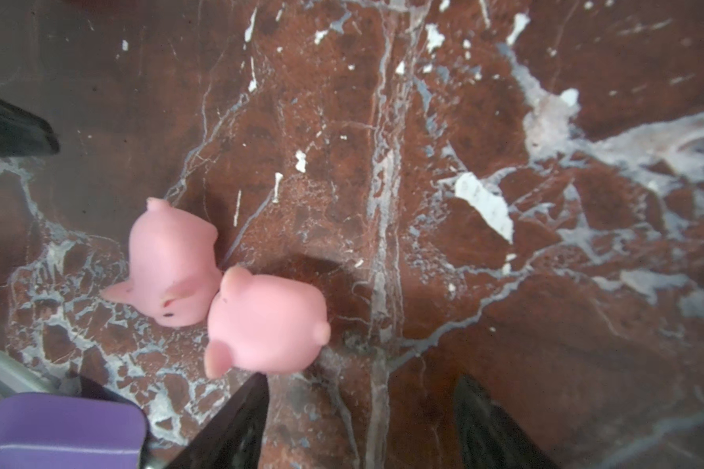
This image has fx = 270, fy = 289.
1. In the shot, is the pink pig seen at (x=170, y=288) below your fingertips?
No
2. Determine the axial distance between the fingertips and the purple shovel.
Approximately 1.2 centimetres
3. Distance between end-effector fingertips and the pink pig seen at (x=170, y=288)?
Approximately 7.7 centimetres
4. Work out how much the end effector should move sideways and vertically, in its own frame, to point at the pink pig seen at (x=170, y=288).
Left 7.0 centimetres; up 2.4 centimetres
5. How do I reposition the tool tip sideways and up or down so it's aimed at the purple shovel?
Left 14.4 centimetres; down 4.7 centimetres
